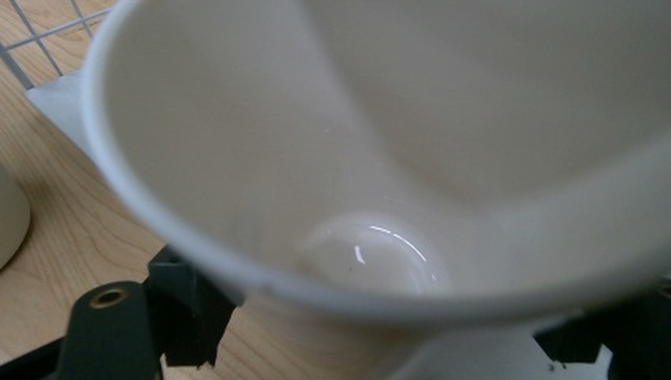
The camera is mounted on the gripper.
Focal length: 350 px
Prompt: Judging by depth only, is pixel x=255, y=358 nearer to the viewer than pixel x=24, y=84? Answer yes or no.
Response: yes

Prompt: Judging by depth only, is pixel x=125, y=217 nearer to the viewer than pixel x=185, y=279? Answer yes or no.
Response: no

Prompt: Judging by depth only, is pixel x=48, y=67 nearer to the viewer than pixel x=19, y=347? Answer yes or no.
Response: no

